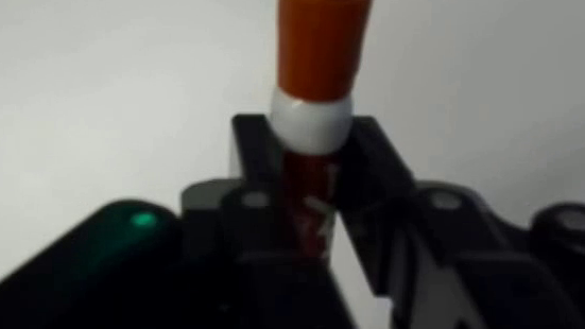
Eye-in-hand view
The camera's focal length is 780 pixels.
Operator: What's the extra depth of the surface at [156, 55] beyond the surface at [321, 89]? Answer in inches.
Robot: The offset in depth of the surface at [156, 55] relative to the surface at [321, 89] is 7.3 inches.
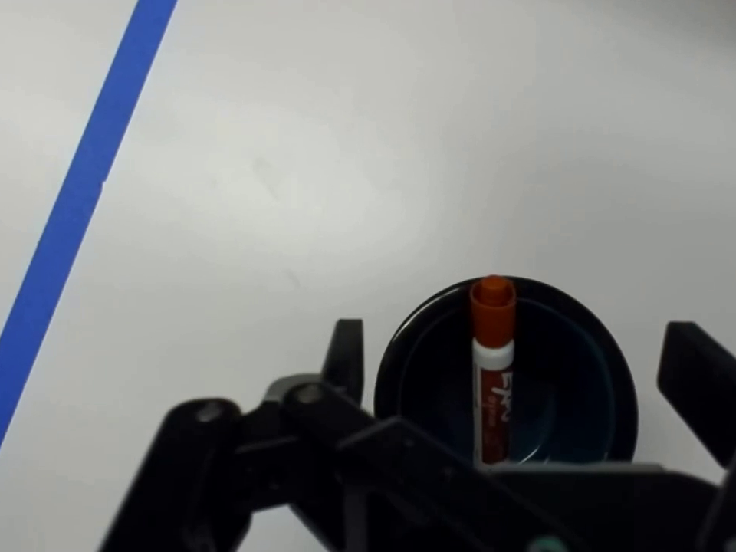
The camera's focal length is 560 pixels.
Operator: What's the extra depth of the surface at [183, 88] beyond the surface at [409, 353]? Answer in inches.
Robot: The offset in depth of the surface at [183, 88] relative to the surface at [409, 353] is 4.8 inches.
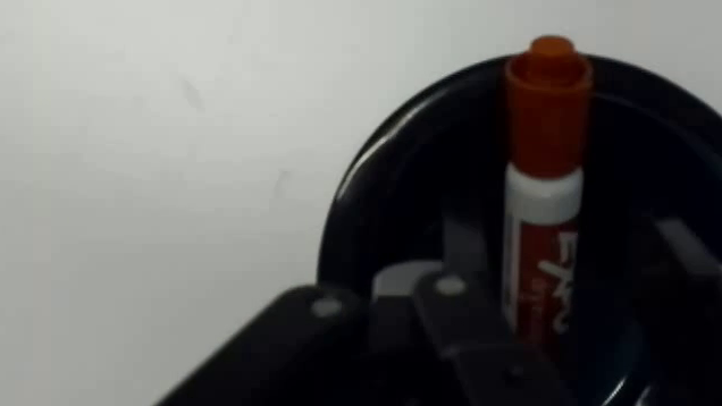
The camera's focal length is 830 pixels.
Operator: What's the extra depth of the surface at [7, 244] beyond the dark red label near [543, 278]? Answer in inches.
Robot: The offset in depth of the surface at [7, 244] relative to the dark red label near [543, 278] is 3.2 inches.
